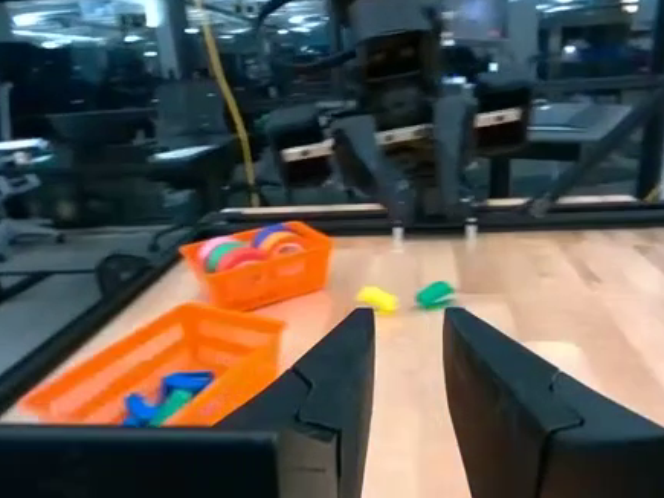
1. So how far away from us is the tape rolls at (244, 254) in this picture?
56 centimeters
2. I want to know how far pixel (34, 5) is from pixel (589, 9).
379 centimeters
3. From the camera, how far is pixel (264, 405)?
6 centimeters
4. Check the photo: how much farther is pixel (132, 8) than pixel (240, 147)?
83 centimeters
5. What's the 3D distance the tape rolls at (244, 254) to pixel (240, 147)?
214 centimeters
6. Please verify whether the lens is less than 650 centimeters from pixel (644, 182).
yes
